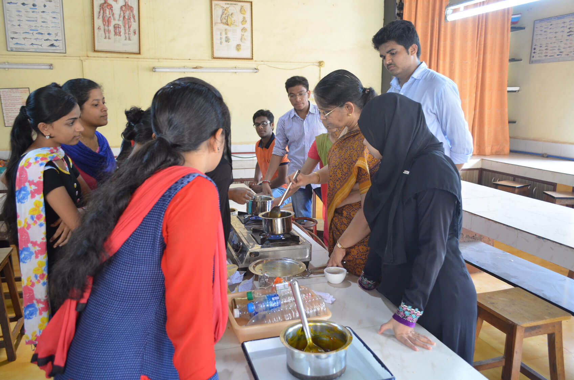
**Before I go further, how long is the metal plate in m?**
0.25 m

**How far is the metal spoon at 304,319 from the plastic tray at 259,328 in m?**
0.24 m

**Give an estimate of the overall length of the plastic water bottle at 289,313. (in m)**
0.29 m

